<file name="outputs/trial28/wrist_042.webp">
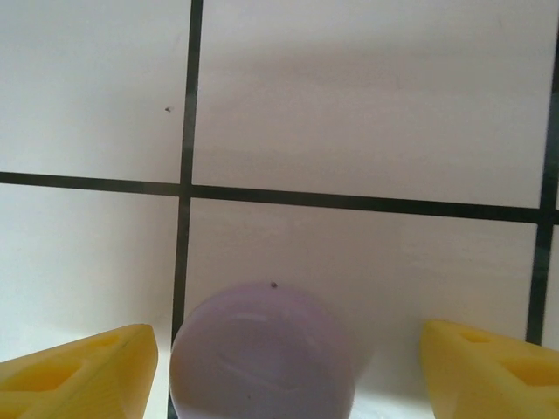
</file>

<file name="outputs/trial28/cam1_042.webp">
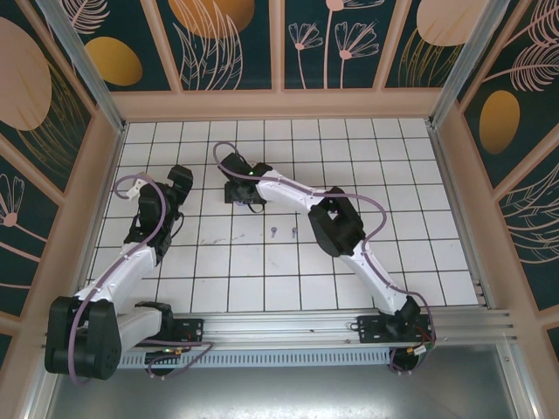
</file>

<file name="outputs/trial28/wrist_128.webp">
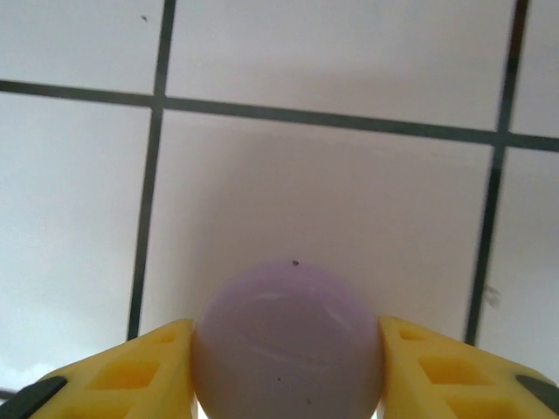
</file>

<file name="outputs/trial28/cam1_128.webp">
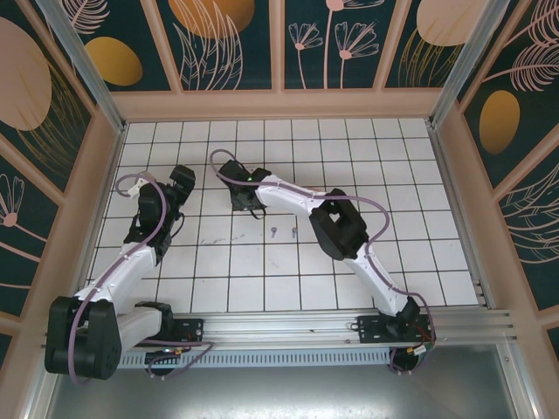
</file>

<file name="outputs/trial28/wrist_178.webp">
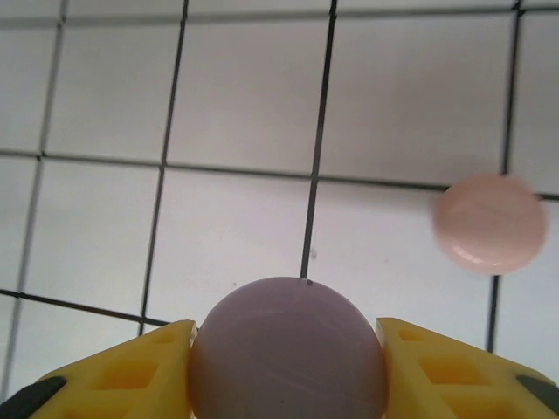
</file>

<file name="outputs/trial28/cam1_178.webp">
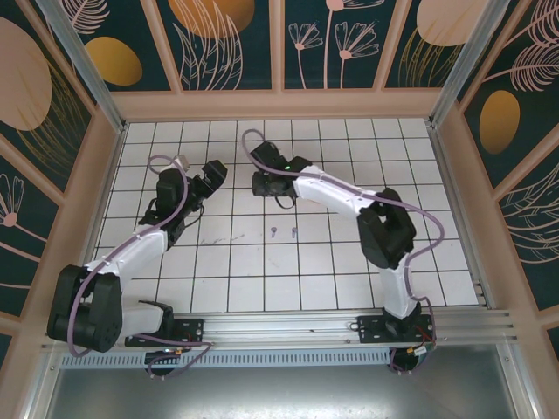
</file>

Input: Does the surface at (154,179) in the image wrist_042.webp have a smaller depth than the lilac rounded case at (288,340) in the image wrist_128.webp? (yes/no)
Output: no
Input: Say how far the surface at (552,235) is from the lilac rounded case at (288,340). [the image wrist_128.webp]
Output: about 7.8 centimeters
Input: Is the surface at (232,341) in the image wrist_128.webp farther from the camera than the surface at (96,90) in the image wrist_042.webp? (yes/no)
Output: no
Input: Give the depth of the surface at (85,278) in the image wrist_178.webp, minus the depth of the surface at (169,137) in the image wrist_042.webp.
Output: 12.4 centimeters
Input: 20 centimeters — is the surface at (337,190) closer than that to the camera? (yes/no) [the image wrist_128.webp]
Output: yes
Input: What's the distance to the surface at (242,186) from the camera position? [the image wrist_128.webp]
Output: about 10.3 centimeters
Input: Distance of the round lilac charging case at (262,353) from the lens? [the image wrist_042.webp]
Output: about 8.5 centimeters
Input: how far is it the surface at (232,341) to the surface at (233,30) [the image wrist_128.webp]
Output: about 8.7 centimeters
